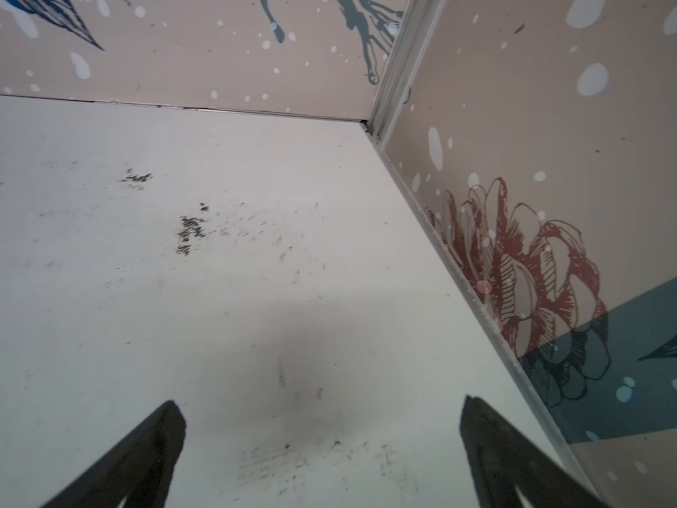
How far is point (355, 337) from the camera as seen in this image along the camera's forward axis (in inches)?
10.50

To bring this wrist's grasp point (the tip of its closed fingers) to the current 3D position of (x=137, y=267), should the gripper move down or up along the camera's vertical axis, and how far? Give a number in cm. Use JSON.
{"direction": "up", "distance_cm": 3.8}

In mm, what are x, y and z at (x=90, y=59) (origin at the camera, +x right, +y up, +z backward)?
(-323, 237, -350)

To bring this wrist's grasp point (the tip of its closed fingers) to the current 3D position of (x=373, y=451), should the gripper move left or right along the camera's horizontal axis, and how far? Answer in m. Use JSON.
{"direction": "right", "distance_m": 0.032}

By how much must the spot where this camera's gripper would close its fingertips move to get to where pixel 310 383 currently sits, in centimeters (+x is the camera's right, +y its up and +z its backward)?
(-1.7, -4.9, -13.6)

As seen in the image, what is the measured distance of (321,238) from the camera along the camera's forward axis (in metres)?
0.326

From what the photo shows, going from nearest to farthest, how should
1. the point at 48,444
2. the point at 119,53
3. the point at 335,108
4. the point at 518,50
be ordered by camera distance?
the point at 48,444 < the point at 518,50 < the point at 119,53 < the point at 335,108

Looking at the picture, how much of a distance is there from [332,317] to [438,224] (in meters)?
0.259

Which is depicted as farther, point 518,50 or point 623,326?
point 518,50

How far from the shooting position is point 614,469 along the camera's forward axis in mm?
280

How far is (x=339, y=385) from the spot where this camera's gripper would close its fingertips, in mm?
152

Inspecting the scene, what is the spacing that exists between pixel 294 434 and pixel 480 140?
1.202 feet

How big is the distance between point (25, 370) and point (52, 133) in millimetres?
260

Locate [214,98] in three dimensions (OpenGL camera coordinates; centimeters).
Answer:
(-19.6, 22.9, -43.5)

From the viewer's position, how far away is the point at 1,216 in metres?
0.234

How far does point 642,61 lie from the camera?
0.230 m

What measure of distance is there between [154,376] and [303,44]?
446 millimetres

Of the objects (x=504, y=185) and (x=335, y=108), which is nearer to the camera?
(x=504, y=185)

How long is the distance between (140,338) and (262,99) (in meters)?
0.390

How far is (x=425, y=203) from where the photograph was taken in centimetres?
47.3

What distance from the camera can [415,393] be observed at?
0.827 feet

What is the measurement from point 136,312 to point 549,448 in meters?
0.365

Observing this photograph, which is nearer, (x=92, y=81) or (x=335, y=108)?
(x=92, y=81)

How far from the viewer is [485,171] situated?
14.36 inches

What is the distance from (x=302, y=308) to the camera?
0.268 m

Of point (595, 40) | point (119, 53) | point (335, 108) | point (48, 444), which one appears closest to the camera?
point (48, 444)

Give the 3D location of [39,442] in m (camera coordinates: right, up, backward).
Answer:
(-0.182, -0.107, -0.165)
